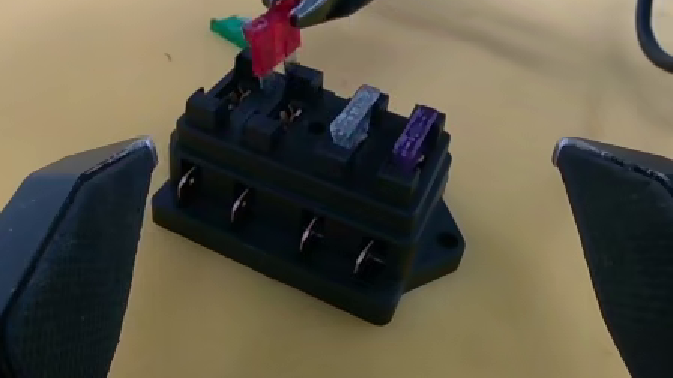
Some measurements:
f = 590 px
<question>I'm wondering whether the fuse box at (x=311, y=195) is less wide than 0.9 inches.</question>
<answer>No.</answer>
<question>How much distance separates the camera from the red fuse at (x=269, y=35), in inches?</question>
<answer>5.6 inches, roughly.</answer>
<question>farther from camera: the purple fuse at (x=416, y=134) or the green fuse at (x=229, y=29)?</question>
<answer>My answer is the green fuse.</answer>
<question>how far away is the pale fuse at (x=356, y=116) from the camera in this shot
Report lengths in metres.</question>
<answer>0.137 metres, roughly.</answer>
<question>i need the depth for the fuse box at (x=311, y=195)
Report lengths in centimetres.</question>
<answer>It's 13.7 centimetres away.</answer>
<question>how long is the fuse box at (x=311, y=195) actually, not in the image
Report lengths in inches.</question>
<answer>I'd put the fuse box at (x=311, y=195) at 3.1 inches.</answer>
